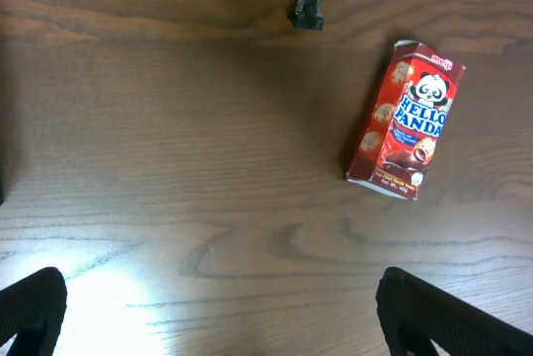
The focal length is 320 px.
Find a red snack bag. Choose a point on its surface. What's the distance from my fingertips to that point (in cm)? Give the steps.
Where the fingertips would meet: at (219, 294), depth ≈ 9.5 cm
Red snack bag: at (418, 87), depth ≈ 30.7 cm
Ahead = object depth − fingertip depth = 30.7 − 9.5 = 21.2 cm
Right of the fingertips ≈ 19.2 cm
Down from the fingertips ≈ -12.1 cm
Straight-line distance = √(ahead² + right² + down²) = √(21.2² + 19.2² + (-12.1)²) = 31.1 cm
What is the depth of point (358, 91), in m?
0.342
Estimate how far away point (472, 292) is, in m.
0.404
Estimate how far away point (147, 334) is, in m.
0.305
